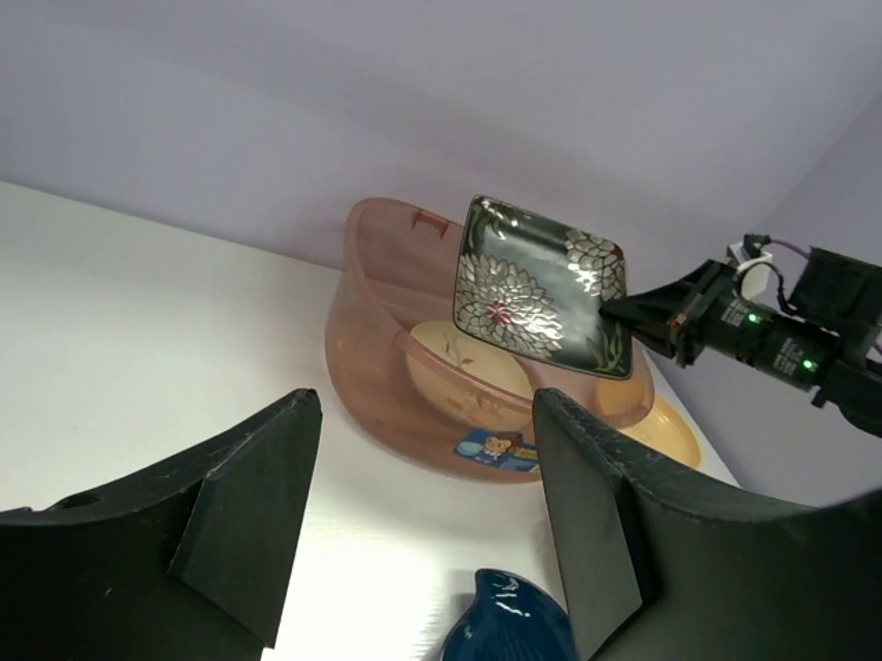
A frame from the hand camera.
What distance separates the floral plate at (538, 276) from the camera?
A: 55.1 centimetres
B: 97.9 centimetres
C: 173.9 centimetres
A: 55.1 centimetres
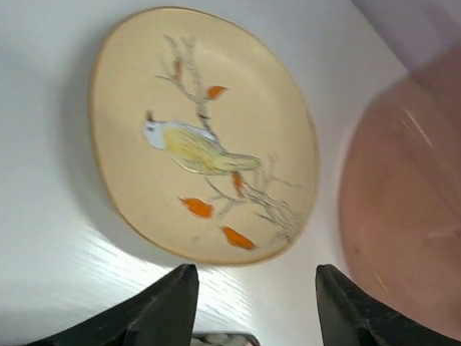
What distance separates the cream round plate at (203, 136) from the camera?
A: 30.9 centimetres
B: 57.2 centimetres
A: 30.9 centimetres
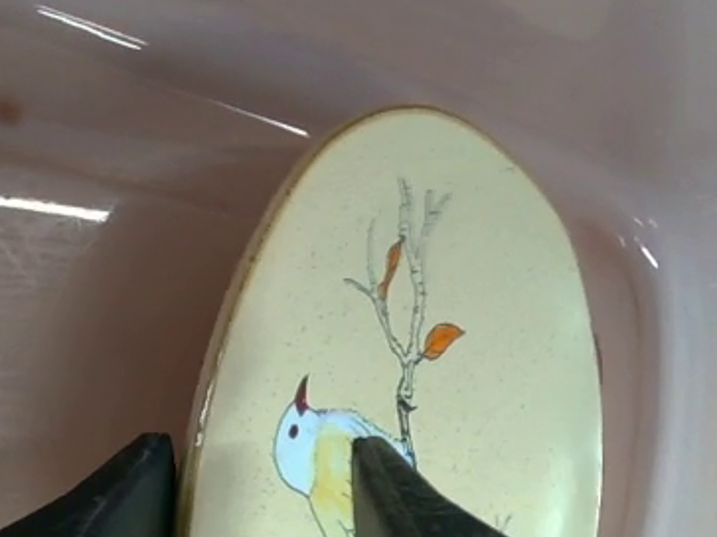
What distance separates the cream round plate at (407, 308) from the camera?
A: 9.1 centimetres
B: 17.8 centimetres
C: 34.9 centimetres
B: 17.8 centimetres
